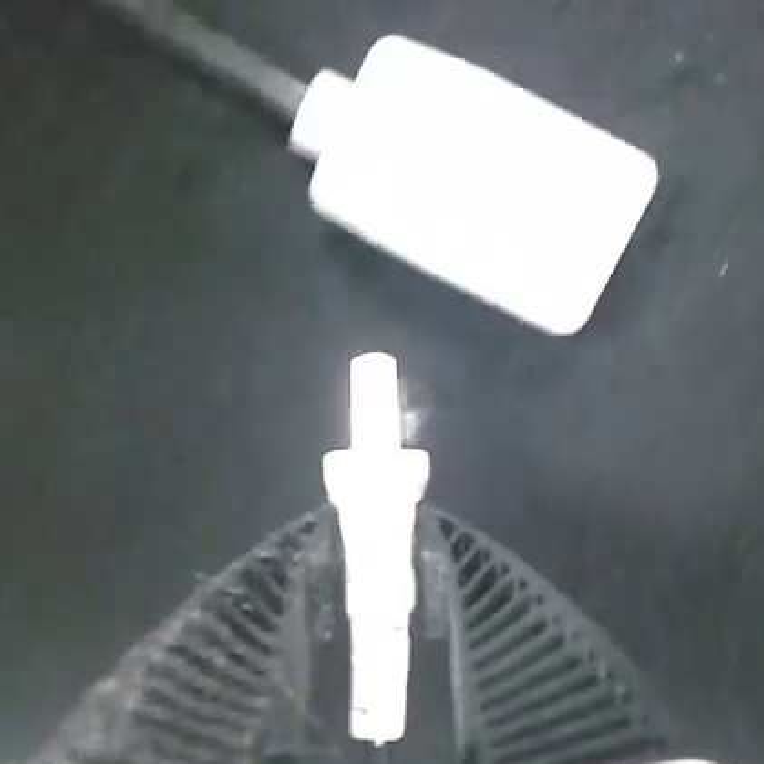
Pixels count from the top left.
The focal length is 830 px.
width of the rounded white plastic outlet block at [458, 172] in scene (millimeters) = 31
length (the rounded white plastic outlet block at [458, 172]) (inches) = 2.2
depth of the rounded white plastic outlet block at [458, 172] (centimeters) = 12.7
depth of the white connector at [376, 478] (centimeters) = 12.3
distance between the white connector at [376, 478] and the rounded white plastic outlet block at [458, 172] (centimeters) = 4.9
